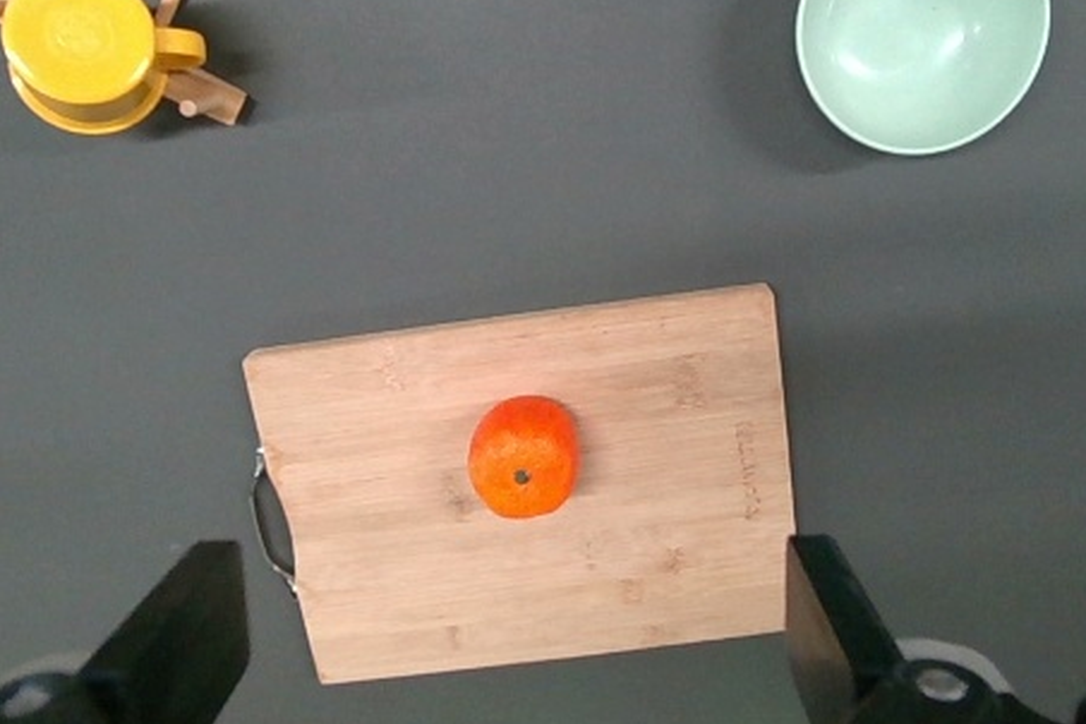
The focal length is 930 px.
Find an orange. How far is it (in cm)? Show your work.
Location: (526, 454)
Edge pixels: (523, 396), (523, 516)
Span in the image = 516 - 396 = 120 px
Physical span ≈ 7.0 cm
Depth = focal length × physical span / span in the image = 930 × 7.0 / 120 = 54.2 cm
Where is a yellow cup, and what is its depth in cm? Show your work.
Location: (87, 56)
Edge pixels: (10, 3), (160, 102)
Span in the image = √((160 - 10)² + (102 - 3)²) = 180 px
Physical span ≈ 9.0 cm
Depth = focal length × physical span / span in the image = 930 × 9.0 / 180 = 46.5 cm
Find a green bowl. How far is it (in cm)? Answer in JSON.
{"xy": [924, 3], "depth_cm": 52.4}
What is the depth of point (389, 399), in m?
0.581
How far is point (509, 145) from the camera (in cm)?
55.8
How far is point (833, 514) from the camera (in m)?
0.612
